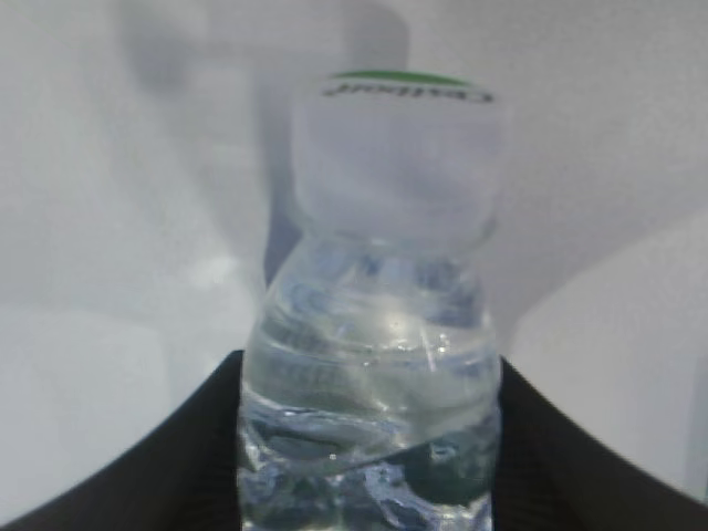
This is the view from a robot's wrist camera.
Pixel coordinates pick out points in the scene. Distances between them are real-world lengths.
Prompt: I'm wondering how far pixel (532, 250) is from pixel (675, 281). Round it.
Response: 3 centimetres.

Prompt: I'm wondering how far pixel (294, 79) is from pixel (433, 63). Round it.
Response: 3 centimetres.

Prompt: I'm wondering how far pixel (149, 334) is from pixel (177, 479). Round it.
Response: 7 centimetres.

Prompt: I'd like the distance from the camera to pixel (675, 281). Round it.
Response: 12 centimetres.

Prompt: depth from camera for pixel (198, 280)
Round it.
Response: 13 centimetres.

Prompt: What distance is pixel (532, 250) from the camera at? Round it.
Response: 12 centimetres.

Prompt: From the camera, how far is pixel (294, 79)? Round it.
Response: 10 centimetres.

